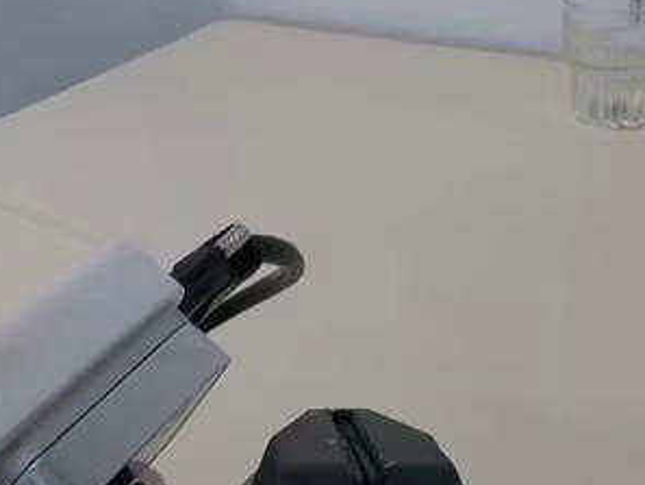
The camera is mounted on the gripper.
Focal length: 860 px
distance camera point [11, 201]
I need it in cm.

62 centimetres

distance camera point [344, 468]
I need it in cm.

7 centimetres

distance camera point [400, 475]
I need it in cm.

7 centimetres

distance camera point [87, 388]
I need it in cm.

12 centimetres

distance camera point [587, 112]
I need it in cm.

59 centimetres

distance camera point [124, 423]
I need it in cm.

12 centimetres

